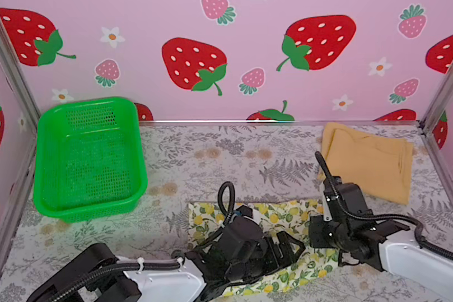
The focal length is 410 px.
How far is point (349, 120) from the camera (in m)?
1.268
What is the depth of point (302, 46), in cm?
108.7
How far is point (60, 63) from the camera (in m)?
1.109
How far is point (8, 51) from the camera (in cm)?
105.5
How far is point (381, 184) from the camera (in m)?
1.082
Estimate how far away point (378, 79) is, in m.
1.160
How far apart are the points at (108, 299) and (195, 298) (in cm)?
21.7
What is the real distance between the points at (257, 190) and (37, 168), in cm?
56.6
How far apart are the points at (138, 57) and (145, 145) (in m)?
0.248
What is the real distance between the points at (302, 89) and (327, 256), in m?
0.520
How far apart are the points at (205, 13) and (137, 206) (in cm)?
51.1
